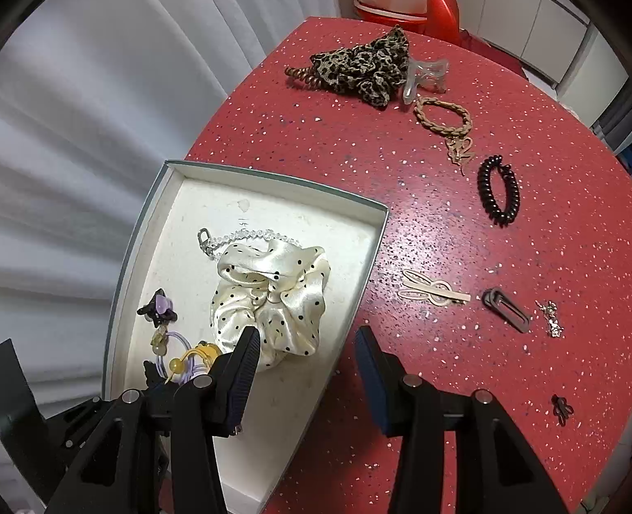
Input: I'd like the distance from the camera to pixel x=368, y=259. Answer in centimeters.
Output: I'd estimate 18.1 centimeters.
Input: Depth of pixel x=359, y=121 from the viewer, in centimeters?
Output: Depth: 21.0 centimeters.
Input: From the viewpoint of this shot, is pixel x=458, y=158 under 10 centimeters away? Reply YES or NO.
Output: NO
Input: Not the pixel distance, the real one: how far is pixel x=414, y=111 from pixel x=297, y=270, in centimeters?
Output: ~19.3 centimeters
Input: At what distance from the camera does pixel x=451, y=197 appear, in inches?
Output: Roughly 7.1 inches from the viewpoint.
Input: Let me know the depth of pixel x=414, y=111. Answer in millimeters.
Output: Roughly 202 millimeters.
